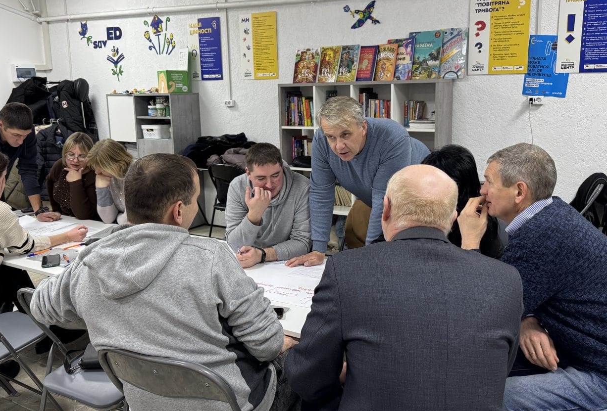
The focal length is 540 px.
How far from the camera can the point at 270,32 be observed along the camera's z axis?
5.51 meters

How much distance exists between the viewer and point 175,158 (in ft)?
5.02

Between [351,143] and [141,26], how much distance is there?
183 inches

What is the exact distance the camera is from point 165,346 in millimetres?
1395

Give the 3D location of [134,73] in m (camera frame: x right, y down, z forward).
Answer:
(-2.04, -1.59, 6.50)

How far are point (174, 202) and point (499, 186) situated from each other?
1.08m

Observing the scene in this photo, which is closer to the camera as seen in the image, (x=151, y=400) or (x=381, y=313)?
(x=381, y=313)

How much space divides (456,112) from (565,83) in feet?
2.85

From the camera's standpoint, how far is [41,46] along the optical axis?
23.7ft

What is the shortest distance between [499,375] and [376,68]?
4.02 meters

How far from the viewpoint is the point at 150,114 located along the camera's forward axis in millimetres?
6118

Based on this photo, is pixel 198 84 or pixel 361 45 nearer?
pixel 361 45

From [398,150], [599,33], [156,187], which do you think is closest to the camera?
[156,187]

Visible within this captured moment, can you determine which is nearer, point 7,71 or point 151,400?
point 151,400

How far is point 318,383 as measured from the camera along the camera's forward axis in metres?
1.38

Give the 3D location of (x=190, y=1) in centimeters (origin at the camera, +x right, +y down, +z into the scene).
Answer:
(-124, -224, 594)

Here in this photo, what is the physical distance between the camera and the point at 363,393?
3.95ft

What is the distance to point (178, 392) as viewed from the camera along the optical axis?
140 cm

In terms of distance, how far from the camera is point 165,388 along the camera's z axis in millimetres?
1398

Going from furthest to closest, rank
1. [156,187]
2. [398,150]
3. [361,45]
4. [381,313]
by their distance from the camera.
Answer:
[361,45], [398,150], [156,187], [381,313]

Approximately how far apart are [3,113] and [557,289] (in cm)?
349

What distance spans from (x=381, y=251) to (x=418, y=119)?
3673mm

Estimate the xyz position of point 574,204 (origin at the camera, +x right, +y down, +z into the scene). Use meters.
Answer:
(2.01, -0.01, 4.04)
